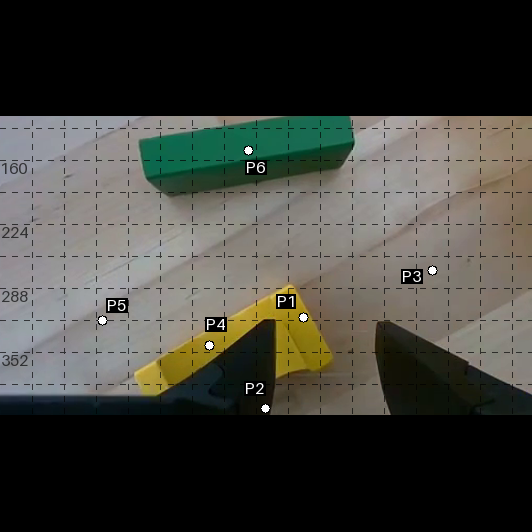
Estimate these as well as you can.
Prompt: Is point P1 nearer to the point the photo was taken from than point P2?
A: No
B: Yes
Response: A

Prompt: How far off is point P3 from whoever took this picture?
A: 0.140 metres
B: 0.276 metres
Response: A

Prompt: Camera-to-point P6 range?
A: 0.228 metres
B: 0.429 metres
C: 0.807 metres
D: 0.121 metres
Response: D

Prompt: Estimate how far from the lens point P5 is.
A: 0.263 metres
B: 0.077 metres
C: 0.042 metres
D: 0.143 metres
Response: D

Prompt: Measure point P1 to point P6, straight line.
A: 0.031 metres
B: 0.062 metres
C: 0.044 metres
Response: B

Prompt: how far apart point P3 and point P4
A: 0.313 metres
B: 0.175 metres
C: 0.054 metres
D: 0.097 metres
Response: D

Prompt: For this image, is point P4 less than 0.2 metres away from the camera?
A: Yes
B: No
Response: A

